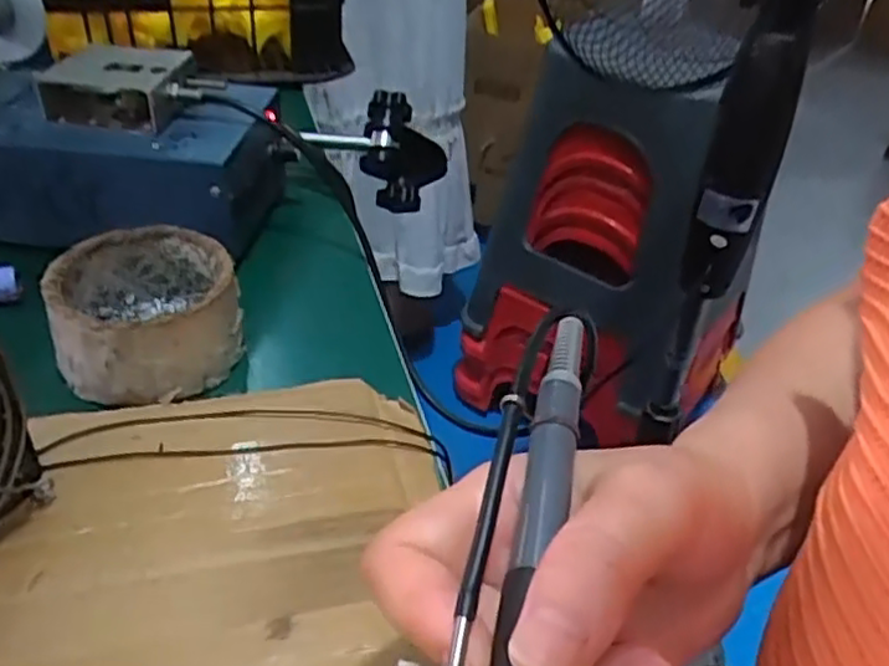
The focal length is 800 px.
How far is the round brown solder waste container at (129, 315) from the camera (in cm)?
38.7
